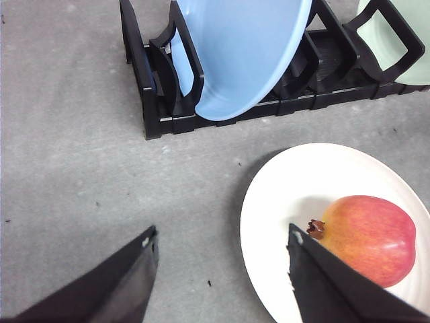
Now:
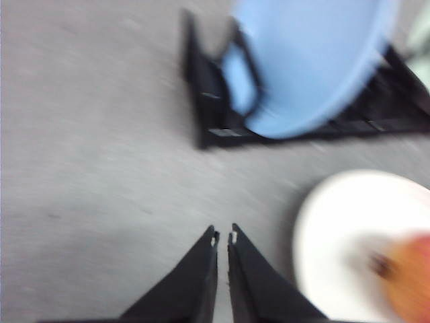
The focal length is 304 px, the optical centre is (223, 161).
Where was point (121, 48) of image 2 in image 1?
[61, 38]
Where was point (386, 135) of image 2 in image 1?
[333, 104]
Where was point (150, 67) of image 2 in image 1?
[93, 55]
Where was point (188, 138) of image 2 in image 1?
[138, 127]
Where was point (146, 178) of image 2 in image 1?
[96, 171]
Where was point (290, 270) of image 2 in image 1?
[240, 243]
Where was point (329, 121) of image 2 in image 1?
[274, 95]
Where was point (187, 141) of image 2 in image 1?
[137, 130]
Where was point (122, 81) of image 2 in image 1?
[64, 73]
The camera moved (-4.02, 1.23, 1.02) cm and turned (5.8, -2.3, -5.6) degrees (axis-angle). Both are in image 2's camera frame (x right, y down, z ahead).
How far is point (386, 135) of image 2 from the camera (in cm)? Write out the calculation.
Same point in image 1: (333, 104)
Lens distortion: small
With the camera's turn undone = (333, 104) rotated by (-5.8, 2.3, 5.6) degrees = (349, 146)
Disparity in x = 349 − 386 = -37 px
Pixels from centre = 349 − 223 = 126 px
Depth = (focal length × move right − pixels from centre × move ahead) ÷ disparity = (304 × (-4.02) − 126 × 1.02) ÷ (-37) = (-1222.08 − 128.52) ÷ (-37) = -1350.6 ÷ (-37) = 36.5 cm
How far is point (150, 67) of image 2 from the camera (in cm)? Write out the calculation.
Same point in image 1: (93, 55)
Lens distortion: small
With the camera's turn undone = (93, 55) rotated by (-5.8, 2.3, 5.6) degrees = (120, 79)
Disparity in x = 120 − 150 = -30 px
Pixels from centre = 120 − 223 = -103 px
Depth = (focal length × move right − pixels from centre × move ahead) ÷ disparity = (304 × (-4.02) − (-103) × 1.02) ÷ (-30) = (-1222.08 − (-105.06)) ÷ (-30) = -1117.02 ÷ (-30) = 37.2 cm
